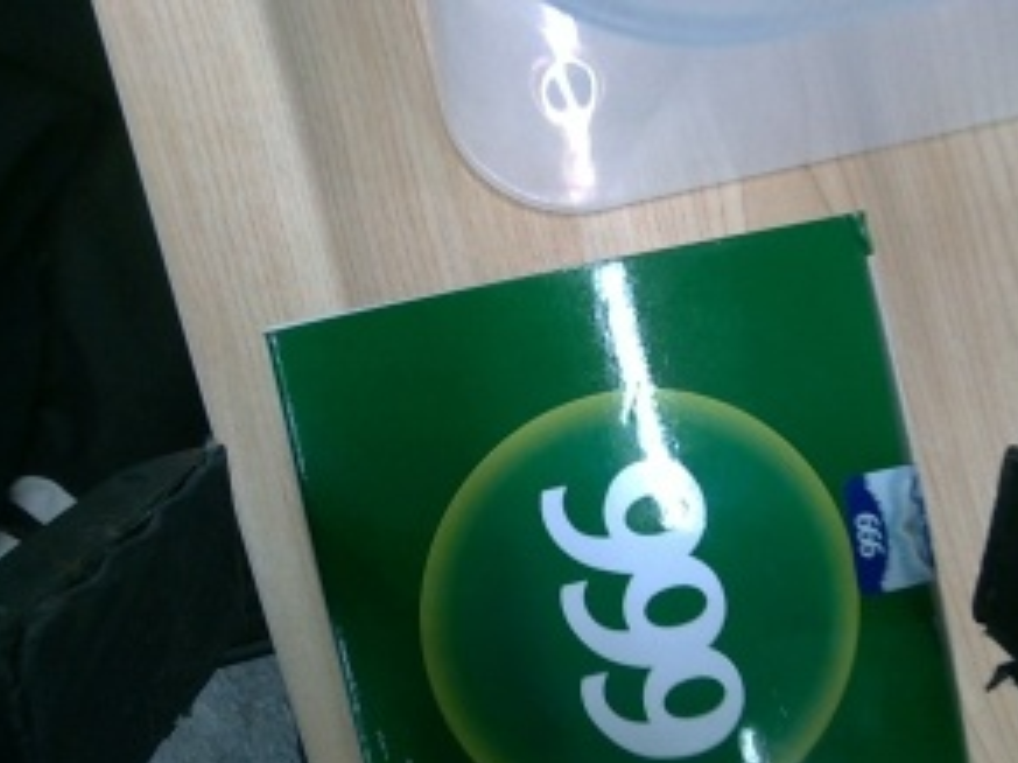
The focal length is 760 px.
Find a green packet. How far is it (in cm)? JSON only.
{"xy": [603, 449], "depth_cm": 9.2}
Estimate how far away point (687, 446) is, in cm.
9.3
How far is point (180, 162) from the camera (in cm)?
16.1
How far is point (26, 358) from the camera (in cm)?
23.7
